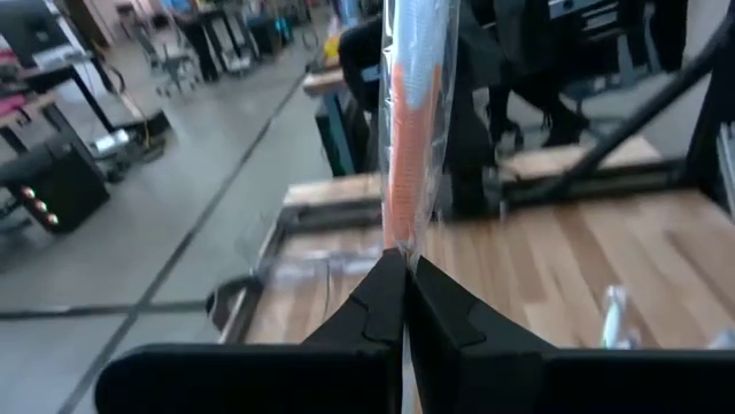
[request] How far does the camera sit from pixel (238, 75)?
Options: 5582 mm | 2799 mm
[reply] 5582 mm
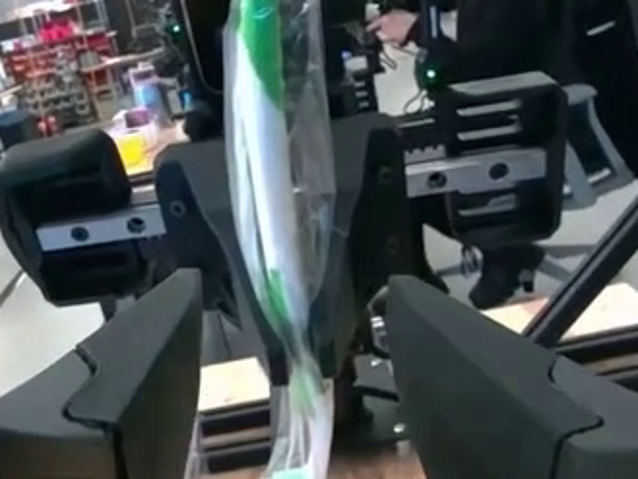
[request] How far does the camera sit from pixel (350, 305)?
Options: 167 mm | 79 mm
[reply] 167 mm
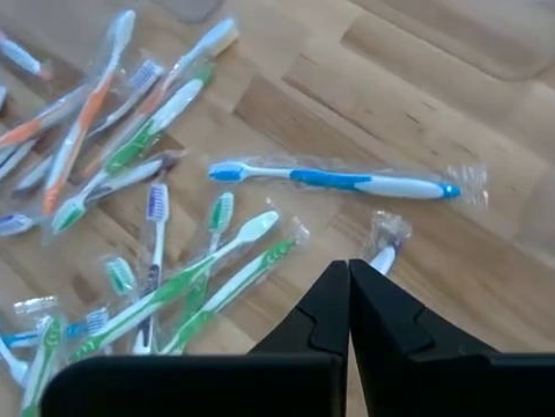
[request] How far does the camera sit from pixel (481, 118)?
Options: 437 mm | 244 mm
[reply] 244 mm
